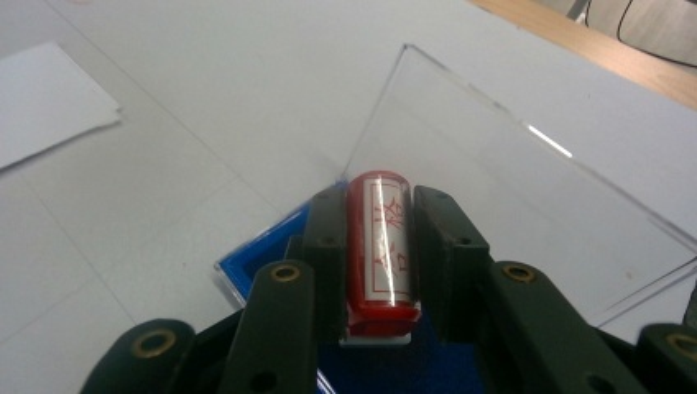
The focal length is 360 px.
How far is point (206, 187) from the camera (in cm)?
21.9
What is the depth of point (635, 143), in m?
0.270
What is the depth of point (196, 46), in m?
0.290
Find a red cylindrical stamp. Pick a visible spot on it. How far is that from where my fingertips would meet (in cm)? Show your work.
Where the fingertips would meet: pixel (376, 217), depth ≈ 11.2 cm
Red cylindrical stamp: pixel (383, 309), depth ≈ 8.5 cm
Ahead = object depth − fingertip depth = 8.5 − 11.2 = -2.7 cm
Right of the fingertips ≈ 0.0 cm
Down from the fingertips ≈ 2.0 cm
Total distance = √(ahead² + right² + down²) = √((-2.7)² + 0.0² + 2.0²) = 3.4 cm
